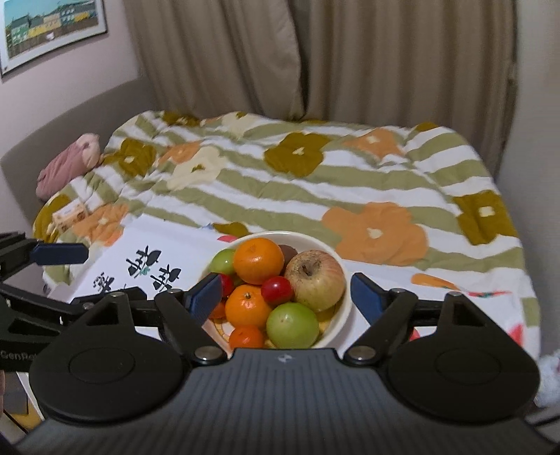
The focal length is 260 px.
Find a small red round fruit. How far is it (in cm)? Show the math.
Position in the image: (277, 289)
Edges: (262, 296), (291, 285)
Apparent size = √((291 − 262)² + (296 − 285)²) = 31 px
Real size ≈ 3.3 cm
Depth = focal length × real size ÷ apparent size = 260 × 3.3 ÷ 31 = 27.7 cm
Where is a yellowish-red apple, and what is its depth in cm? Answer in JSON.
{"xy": [315, 280], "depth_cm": 27.1}
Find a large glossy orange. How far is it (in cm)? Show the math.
Position in the image: (258, 261)
Edges: (235, 272), (280, 247)
Apparent size = √((280 − 235)² + (272 − 247)²) = 51 px
Real size ≈ 5.9 cm
Depth = focal length × real size ÷ apparent size = 260 × 5.9 ÷ 51 = 30.1 cm
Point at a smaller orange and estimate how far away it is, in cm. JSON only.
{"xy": [248, 306], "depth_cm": 26.9}
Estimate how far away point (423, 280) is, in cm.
33.5
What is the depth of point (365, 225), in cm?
66.1
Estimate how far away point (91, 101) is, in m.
1.052
